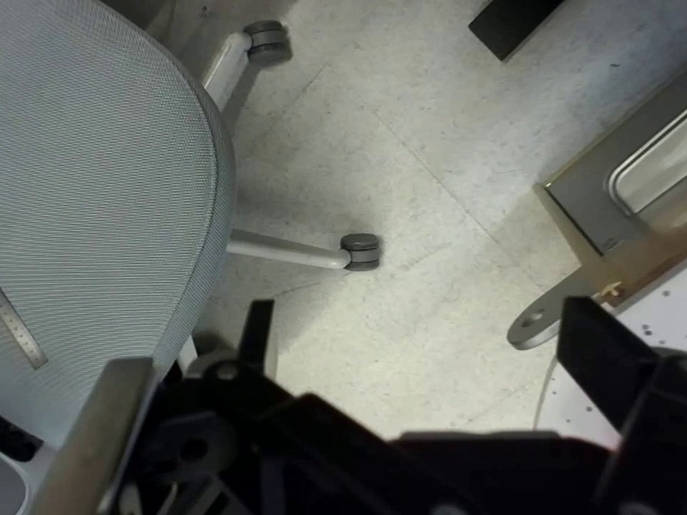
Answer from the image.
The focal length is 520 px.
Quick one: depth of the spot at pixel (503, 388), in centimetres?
88.5 centimetres
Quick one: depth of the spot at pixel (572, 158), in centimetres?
72.9 centimetres
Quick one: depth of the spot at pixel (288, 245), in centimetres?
81.1 centimetres
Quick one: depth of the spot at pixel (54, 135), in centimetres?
46.0 centimetres
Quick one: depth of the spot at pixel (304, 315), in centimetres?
96.8 centimetres
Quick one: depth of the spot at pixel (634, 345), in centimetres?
13.0 centimetres
